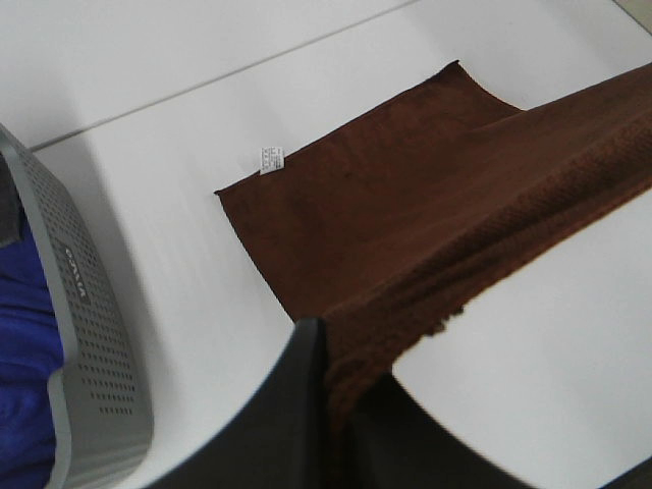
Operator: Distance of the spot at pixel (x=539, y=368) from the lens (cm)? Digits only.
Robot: 45.3
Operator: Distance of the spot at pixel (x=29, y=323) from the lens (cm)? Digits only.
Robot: 41.6
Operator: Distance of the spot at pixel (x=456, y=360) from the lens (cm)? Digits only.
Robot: 45.7
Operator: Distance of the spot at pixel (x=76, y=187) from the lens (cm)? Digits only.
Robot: 53.2
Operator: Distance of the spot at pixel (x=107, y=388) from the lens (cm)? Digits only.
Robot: 35.4
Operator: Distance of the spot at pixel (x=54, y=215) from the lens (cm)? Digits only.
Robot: 38.8
